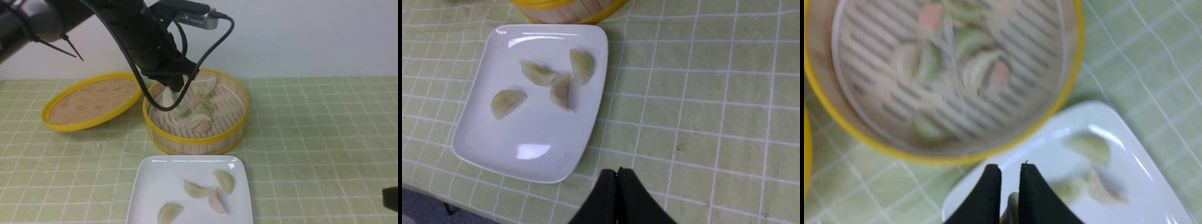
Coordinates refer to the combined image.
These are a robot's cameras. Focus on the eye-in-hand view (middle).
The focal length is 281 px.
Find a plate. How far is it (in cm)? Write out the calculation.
Position in the image: (526, 130)
Endpoints: (508, 176), (558, 25)
Size in pixels = sqrt((558 - 508)^2 + (176 - 25)^2) = 159 px
Real size ≈ 24.0 cm
Depth = focal length * real size / size in pixels = 281 * 24.0 / 159 = 42.4 cm
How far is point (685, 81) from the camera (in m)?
0.35
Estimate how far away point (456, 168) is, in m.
0.46
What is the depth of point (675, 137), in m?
0.33
